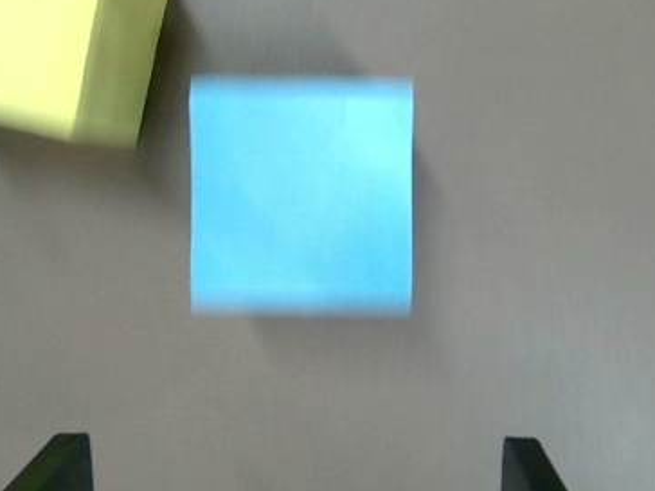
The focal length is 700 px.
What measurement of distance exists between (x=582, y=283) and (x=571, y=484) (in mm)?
74

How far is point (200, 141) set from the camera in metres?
0.188

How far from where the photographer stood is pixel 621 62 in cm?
24.0

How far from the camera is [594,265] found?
0.247 meters

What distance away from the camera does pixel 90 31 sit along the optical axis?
18.6 centimetres

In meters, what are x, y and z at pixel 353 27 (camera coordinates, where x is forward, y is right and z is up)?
(0.242, 0.009, 0.077)

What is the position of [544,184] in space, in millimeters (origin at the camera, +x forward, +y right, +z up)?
(245, 77, 22)

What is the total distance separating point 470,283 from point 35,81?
0.155m

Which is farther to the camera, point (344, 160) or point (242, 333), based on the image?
point (242, 333)

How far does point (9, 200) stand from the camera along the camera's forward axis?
25.2cm

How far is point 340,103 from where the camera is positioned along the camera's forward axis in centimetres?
18.6

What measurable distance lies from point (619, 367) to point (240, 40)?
0.179 m

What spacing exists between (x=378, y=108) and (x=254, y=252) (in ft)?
0.169

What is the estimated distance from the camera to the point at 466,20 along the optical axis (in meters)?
0.240

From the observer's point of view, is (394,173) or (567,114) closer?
(394,173)

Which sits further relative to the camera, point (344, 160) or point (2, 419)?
point (2, 419)

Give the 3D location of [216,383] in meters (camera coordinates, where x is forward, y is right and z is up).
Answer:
(0.256, -0.040, -0.050)

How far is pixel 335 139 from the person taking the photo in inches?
7.36

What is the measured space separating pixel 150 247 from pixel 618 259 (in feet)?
0.549

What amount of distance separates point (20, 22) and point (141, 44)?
1.80 inches

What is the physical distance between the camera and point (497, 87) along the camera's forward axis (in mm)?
242
